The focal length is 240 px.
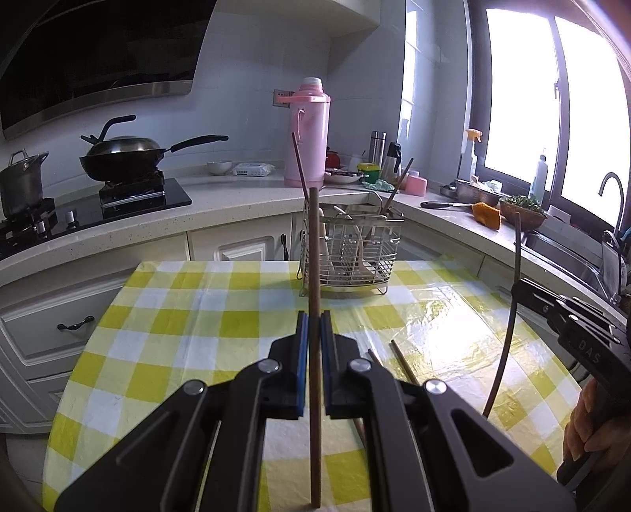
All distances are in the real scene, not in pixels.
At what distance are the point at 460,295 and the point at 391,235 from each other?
0.779 ft

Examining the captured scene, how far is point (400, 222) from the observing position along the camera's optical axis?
36.3cm

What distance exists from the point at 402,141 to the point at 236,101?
771 millimetres

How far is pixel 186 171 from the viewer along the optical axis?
0.91 metres

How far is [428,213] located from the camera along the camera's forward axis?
0.64 m

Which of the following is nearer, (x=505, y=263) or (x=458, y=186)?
(x=505, y=263)

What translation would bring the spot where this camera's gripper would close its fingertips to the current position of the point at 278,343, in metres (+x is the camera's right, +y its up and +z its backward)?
(-0.015, 0.000, 0.033)

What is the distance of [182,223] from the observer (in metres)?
0.47

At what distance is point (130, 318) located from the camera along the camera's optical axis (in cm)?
30.3

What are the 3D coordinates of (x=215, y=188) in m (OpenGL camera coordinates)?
(-0.310, 0.223, -0.698)

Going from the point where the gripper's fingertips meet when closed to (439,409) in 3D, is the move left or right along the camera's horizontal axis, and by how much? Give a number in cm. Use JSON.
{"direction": "right", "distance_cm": 3.8}

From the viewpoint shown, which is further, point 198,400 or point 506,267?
point 506,267

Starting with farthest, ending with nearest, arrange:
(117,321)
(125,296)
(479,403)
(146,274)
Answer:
(146,274), (125,296), (117,321), (479,403)

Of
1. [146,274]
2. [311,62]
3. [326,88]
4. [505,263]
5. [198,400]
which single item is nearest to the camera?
[198,400]

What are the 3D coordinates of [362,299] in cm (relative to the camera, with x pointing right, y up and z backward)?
(8.5, -7.1, -42.1)

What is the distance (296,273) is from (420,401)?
421 millimetres

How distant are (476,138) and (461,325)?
109.0 cm

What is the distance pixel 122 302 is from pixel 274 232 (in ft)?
1.43

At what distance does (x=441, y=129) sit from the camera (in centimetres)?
101.3

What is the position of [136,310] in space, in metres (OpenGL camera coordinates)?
(-0.297, -0.086, -0.320)

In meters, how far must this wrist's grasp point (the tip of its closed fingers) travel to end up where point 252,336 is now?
0.22

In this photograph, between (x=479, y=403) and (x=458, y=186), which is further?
(x=458, y=186)

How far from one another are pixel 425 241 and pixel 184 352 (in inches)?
26.93

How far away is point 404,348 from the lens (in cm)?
32.0

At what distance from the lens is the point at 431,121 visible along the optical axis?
3.263 ft

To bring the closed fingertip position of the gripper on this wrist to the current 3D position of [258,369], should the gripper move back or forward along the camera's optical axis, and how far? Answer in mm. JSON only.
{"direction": "back", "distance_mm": 54}

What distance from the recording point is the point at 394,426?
0.168 ft
